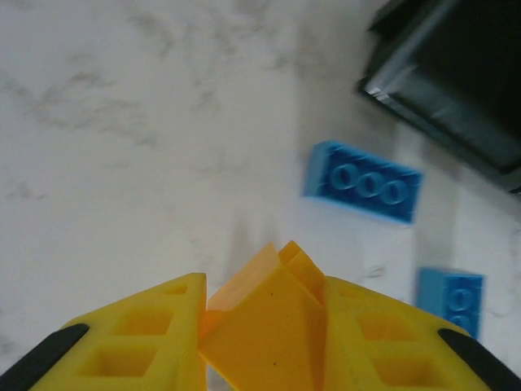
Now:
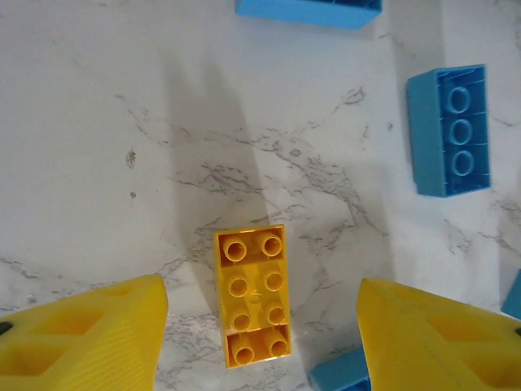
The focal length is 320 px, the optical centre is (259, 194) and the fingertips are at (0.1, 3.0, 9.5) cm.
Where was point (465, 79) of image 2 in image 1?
[467, 283]
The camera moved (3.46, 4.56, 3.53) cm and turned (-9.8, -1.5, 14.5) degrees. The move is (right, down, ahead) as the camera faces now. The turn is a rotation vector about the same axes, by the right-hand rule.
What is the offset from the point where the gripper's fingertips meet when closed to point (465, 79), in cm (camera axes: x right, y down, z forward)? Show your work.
Match in image 1: (467, 283)
Lens distortion: small
With the camera's turn undone = (467, 283) rotated by (9.8, 1.5, -14.5) degrees = (484, 173)
Shift in y = 173 - 79 = 94 px
Pixels from centre = 173 - 194 = -21 px
Depth = (focal length · move down - pixels from centre · move ahead) / shift = (320 · 4.56 - (-21) · 3.53) / 94 = (1459.2 - (-74.13)) / 94 = 1533.33 / 94 = 16.3 cm
Right of the camera = (x - centre x) · depth / focal length = (465 - 259) · 16.3 / 320 = 10.5 cm
Down from the camera = (y - centre y) · depth / focal length = (79 - 194) · 16.3 / 320 = -5.9 cm
Offset = (right, down, depth) - fingertips = (10.5, -5.9, 16.3) - (0.1, 3.0, 9.5) = (10.4, -8.9, 6.8) cm
If I closed now, would that point be between the fingertips? no
